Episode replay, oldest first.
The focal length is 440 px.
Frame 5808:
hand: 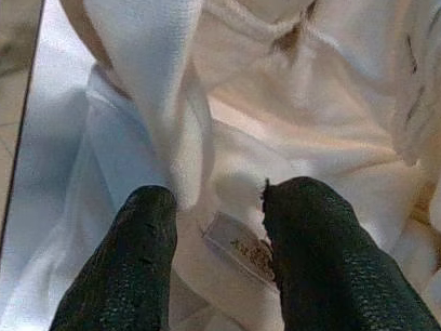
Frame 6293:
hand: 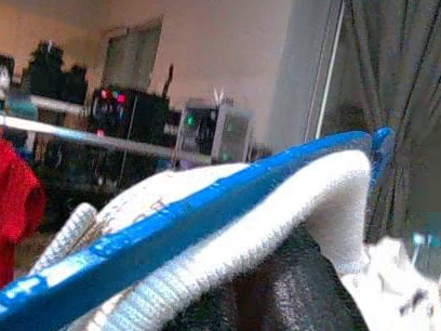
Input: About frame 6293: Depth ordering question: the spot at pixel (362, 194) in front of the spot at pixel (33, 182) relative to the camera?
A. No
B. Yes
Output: B.
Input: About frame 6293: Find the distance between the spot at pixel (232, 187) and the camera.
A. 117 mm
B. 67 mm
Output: B.
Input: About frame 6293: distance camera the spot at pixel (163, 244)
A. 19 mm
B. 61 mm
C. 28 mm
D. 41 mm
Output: B.
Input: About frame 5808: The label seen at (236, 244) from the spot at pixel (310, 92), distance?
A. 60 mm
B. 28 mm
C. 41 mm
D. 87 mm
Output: A.
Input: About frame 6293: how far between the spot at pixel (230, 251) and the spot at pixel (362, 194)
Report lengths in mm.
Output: 34 mm
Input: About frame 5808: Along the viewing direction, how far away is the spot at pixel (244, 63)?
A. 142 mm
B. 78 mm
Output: A.
